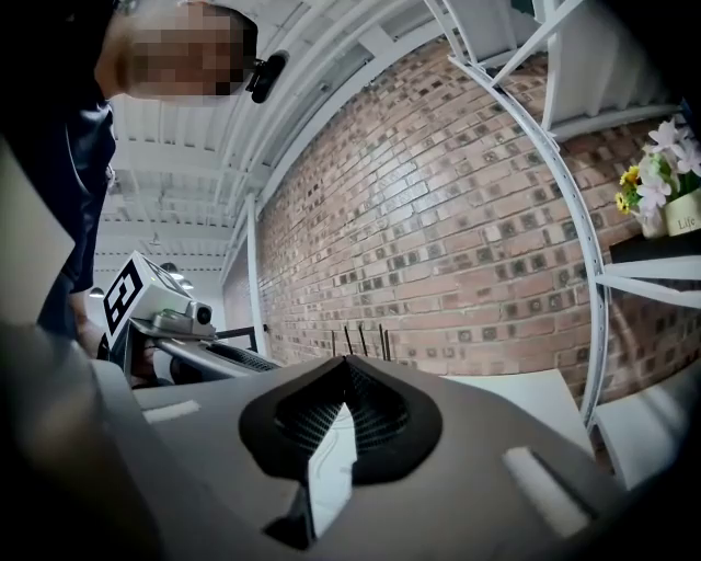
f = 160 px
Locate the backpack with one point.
Not in the image.
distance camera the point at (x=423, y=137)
52.5 cm.
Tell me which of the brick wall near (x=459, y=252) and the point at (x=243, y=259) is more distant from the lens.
The point at (x=243, y=259).
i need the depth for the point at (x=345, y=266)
84.3 cm.
